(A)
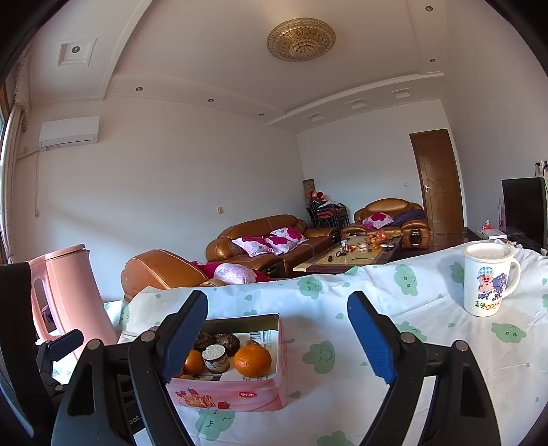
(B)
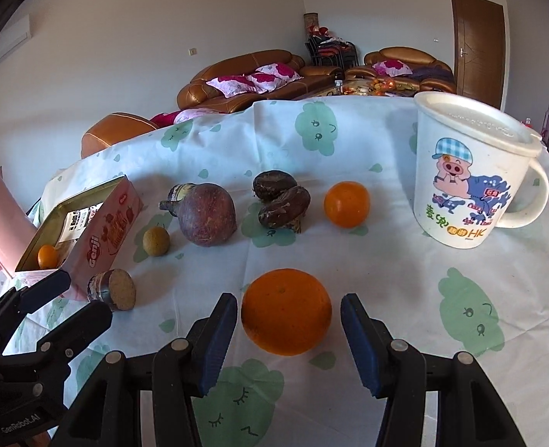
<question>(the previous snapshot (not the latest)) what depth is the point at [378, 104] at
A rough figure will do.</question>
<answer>Relative to the camera, the point at [378, 104] sits at a depth of 3.3 m.</answer>
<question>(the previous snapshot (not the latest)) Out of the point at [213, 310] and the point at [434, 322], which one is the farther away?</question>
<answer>Of the two, the point at [213, 310] and the point at [434, 322], the farther is the point at [213, 310].</answer>
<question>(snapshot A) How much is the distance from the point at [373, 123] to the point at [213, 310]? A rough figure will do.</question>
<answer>The point at [373, 123] and the point at [213, 310] sit about 4.8 m from each other.</answer>
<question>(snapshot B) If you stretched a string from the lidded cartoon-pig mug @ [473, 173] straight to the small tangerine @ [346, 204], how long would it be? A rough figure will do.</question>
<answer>The straight-line distance between the lidded cartoon-pig mug @ [473, 173] and the small tangerine @ [346, 204] is 0.1 m.</answer>
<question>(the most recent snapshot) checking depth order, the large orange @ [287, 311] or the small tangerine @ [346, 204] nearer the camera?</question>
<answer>Between the large orange @ [287, 311] and the small tangerine @ [346, 204], the lens is nearest to the large orange.</answer>
